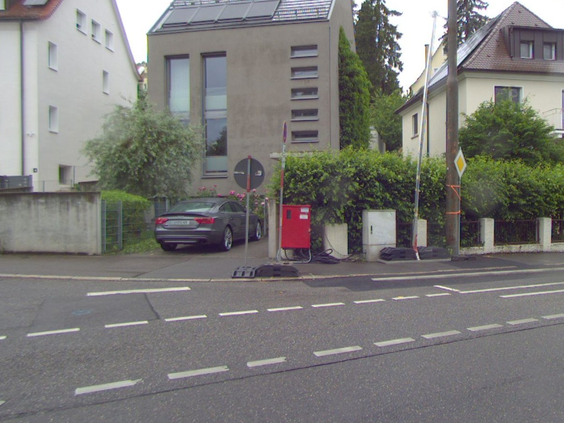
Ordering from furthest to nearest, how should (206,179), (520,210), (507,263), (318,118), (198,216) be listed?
(206,179)
(318,118)
(520,210)
(198,216)
(507,263)

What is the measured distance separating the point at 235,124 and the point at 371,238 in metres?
9.93

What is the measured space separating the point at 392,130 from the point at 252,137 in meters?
22.8

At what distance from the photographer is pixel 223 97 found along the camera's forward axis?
19461 millimetres

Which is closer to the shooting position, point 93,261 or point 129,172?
point 93,261

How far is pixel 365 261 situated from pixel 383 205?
58.0 inches

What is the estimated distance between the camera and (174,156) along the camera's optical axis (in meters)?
15.6

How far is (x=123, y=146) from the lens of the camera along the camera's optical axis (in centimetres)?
1539

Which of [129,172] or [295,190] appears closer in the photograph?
[295,190]

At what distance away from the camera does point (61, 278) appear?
8.62m

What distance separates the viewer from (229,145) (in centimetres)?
1937

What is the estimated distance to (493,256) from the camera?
38.0 feet

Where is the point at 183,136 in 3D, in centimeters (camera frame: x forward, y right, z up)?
(1623, -327, 246)

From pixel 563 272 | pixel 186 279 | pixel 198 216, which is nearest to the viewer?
pixel 186 279

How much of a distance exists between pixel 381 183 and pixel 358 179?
605 mm

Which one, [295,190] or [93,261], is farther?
[295,190]

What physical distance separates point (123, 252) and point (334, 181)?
5.48m

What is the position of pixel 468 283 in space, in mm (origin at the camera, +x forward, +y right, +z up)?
(8156, 3410, -1265)

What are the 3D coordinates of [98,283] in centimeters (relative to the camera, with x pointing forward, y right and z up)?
(807, -297, -114)

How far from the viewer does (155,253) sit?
464 inches

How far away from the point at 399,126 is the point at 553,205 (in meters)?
25.4

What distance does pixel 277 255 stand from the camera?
361 inches

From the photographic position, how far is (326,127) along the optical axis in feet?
59.8
